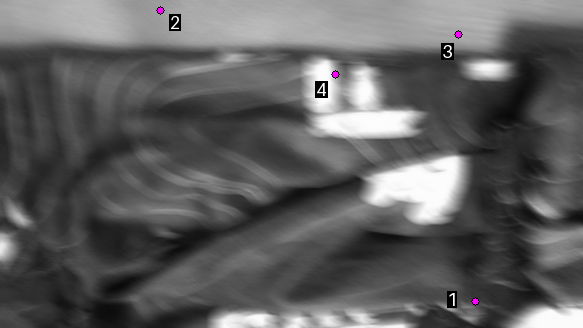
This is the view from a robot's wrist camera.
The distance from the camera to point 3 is 23 centimetres.
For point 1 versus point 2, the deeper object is point 1.
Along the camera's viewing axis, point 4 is 21 centimetres out.
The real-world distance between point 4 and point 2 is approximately 9 centimetres.
